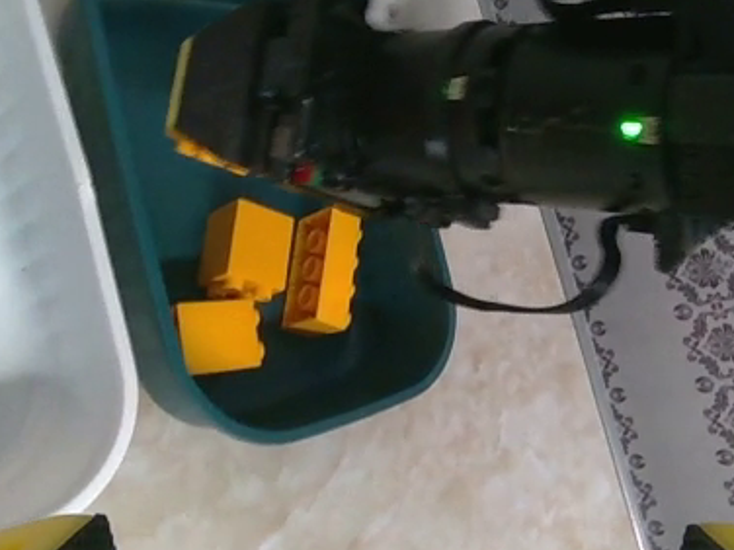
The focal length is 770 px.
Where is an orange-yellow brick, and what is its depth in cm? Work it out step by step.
Position in the image: (244, 252)
Endpoints: (240, 296), (252, 204)
Size in pixels = sqrt((252 - 240)^2 + (296 - 204)^2) = 93 px
Actual size: about 4.5 cm
Depth = focal length * actual size / size in pixels = 770 * 4.5 / 93 = 37.3 cm
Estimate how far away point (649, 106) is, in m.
0.19
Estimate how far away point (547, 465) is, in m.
0.53
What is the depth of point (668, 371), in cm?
62.5
